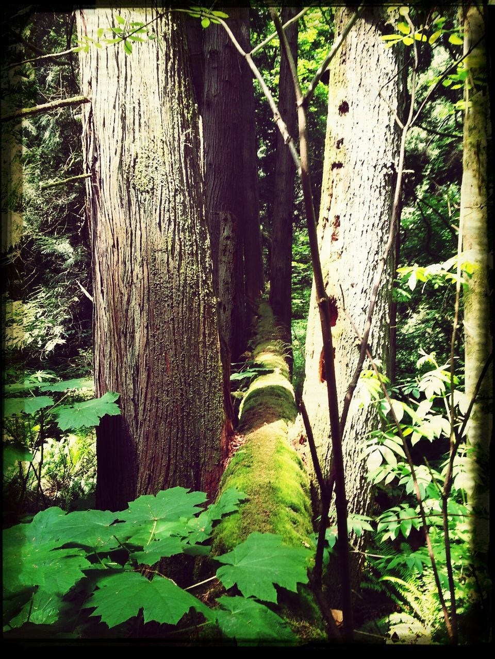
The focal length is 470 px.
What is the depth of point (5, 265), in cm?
287.5
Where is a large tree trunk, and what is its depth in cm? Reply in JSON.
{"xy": [355, 237], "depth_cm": 278.9}
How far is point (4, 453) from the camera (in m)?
2.40
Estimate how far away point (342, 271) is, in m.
2.81
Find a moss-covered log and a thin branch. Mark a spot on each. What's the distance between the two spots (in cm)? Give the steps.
Moss-covered log: at (267, 452), depth: about 257.6 cm
Thin branch: at (325, 348), depth: about 138.2 cm
Gap in the image plane: about 62.4 cm
Depth gap = 257.6 - 138.2 = 119.4 cm
Total distance = sqrt(gap in the image plane^2 + depth gap^2) = sqrt(62.4^2 + 119.4^2) = 134.7 cm
